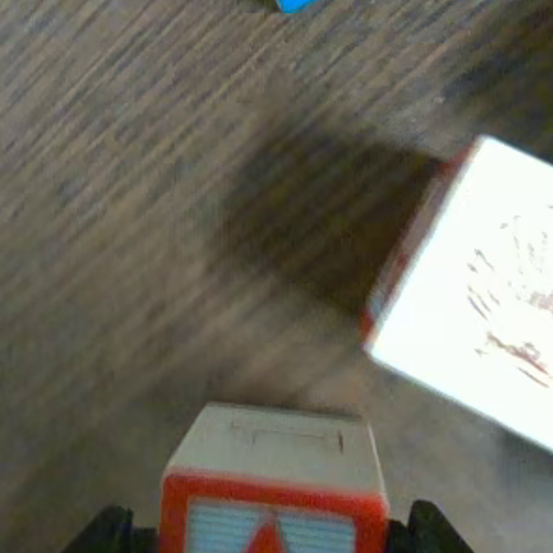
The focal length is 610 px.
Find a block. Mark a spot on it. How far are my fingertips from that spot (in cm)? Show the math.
Where the fingertips would meet: at (227, 542), depth ≈ 9.5 cm
Block: at (274, 516), depth ≈ 6.4 cm
Forward = object depth - fingertip depth = 6.4 - 9.5 = -3.1 cm
Right of the fingertips ≈ 0.5 cm
Down from the fingertips ≈ -1.4 cm
Straight-line distance = √(forward² + right² + down²) = √((-3.1)² + 0.5² + (-1.4)²) = 3.4 cm
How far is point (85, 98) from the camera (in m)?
0.111
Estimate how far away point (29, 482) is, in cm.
12.4
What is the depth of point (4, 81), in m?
0.114
